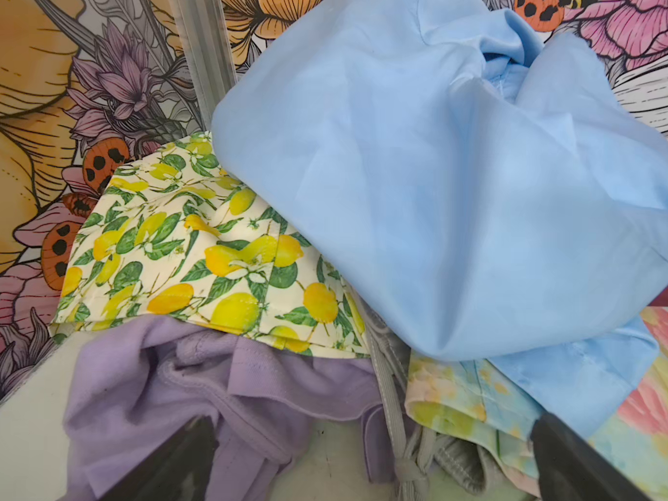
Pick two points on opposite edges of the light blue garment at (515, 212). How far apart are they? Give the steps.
True size ≈ 34.1 cm
Edges: (309, 12), (655, 347)
Size in pixels = √((655 - 309)² + (347 - 12)²) = 482 px
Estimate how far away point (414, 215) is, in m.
0.17
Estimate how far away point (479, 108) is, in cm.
14.3
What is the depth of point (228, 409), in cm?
15.9
